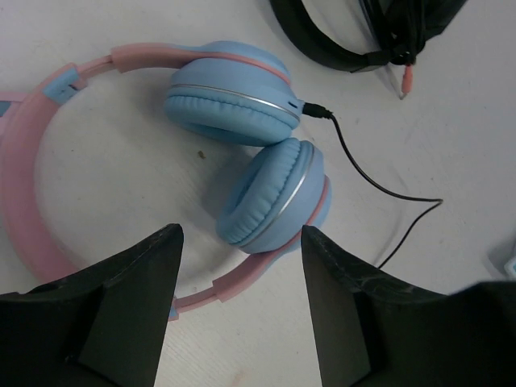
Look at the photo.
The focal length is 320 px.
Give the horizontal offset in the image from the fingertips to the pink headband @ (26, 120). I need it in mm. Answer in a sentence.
To be in line with the pink headband @ (26, 120), the fingertips should slide 131 millimeters to the left.

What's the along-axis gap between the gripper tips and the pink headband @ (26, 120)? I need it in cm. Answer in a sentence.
Only counting the approach direction, the pink headband @ (26, 120) is forward of the fingertip plane by 7.2 centimeters.

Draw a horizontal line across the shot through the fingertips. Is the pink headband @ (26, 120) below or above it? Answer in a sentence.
In the shot, the pink headband @ (26, 120) is above the fingertips.

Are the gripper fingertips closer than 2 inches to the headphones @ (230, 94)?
no

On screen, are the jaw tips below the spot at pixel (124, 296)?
No.

